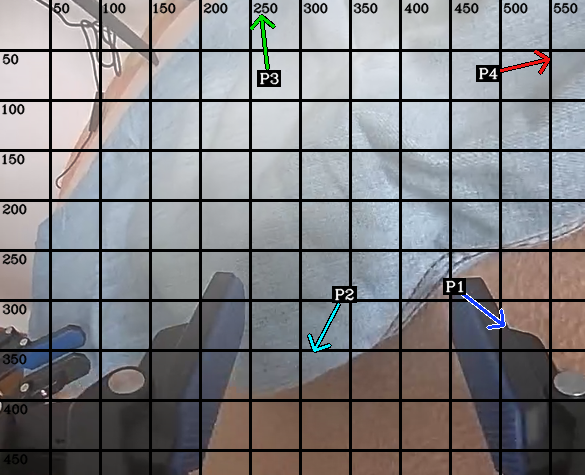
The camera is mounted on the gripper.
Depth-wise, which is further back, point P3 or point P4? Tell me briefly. point P3
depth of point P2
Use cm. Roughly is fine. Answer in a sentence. Its depth is about 15 cm.
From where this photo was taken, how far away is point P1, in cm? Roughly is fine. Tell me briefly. Roughly 9 cm from the viewpoint.
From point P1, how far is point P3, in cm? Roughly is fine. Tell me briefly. Best guess: 23 cm.
